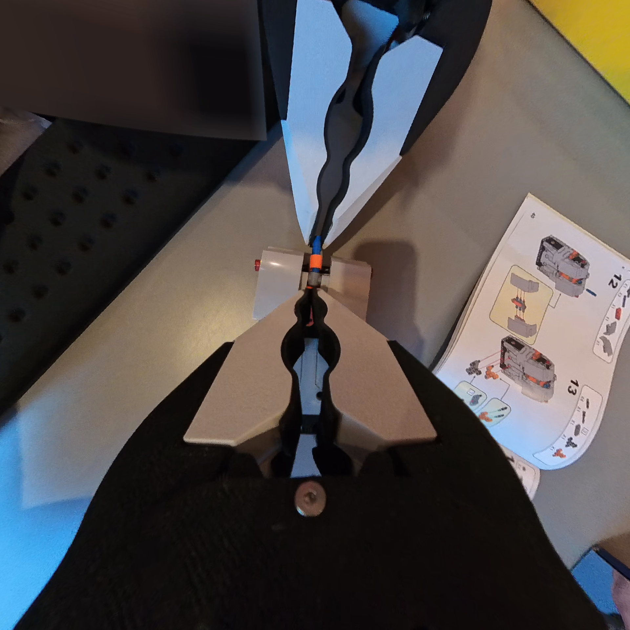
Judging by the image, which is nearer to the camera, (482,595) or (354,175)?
(482,595)

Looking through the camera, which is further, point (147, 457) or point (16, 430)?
point (16, 430)

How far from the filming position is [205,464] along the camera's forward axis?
6.0cm

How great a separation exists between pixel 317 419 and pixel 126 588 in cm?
14.3

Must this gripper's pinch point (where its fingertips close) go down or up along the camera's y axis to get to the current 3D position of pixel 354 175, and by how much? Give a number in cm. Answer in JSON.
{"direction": "up", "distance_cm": 5.9}

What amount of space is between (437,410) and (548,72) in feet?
0.99

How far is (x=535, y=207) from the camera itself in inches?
8.28

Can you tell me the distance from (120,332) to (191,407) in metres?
0.17

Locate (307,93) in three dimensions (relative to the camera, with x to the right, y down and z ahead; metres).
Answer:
(-0.003, -0.099, 0.119)

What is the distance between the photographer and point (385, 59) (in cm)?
11.3

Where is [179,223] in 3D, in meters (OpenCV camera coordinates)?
(-0.099, -0.067, 0.193)

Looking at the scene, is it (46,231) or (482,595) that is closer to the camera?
(482,595)

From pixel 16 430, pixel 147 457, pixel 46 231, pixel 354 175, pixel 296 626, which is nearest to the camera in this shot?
pixel 296 626

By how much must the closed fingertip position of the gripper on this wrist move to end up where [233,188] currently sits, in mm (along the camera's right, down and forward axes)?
(-60, -82, 47)

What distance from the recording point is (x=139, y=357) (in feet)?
0.65

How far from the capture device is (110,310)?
0.20m

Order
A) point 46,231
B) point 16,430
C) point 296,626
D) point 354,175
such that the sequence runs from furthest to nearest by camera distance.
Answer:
point 16,430
point 46,231
point 354,175
point 296,626

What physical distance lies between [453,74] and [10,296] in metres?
0.28

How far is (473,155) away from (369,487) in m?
0.25

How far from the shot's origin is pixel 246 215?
20.1 centimetres

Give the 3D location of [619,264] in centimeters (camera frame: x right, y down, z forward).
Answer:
(24.8, -4.1, 21.4)

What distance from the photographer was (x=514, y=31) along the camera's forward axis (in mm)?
208

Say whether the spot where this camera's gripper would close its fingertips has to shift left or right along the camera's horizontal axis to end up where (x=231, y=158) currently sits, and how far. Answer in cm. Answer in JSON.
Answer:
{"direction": "left", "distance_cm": 5.8}

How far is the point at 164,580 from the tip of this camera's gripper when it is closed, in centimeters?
12.7

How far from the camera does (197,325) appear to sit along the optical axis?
20.1 centimetres

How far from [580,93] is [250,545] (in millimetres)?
353

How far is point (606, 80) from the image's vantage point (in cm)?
21.0
